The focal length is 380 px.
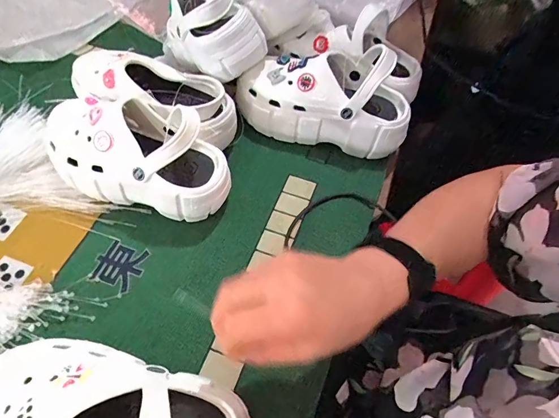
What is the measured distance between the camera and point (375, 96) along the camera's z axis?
20.97 inches

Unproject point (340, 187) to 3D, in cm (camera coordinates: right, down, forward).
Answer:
(8.3, -2.9, 50.9)

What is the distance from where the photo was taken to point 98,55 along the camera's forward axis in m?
0.526

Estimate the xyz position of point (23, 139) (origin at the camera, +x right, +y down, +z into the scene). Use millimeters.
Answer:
(-354, -96, 520)

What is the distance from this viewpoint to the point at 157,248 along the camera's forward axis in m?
0.455

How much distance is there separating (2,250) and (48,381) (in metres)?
0.224

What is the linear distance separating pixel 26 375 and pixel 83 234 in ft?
0.612

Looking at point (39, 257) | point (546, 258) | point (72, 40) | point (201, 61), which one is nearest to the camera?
point (546, 258)

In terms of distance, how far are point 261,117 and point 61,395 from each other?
392 mm

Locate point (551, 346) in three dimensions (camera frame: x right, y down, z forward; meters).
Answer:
(0.180, 0.091, 0.250)

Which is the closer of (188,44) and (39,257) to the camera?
(39,257)

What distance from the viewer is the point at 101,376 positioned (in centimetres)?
29.9

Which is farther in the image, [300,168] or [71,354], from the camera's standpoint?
[300,168]

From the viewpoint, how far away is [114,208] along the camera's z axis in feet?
1.574

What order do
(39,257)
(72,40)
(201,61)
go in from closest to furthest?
(39,257)
(201,61)
(72,40)

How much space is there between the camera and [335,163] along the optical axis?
535mm

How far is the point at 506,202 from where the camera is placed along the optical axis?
328 mm

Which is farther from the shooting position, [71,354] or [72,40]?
[72,40]

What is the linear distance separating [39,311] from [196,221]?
0.191m

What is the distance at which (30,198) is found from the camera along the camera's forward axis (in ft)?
1.574

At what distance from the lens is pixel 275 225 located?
0.477 metres

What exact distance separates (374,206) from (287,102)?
182 mm

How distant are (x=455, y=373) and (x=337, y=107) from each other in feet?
1.084
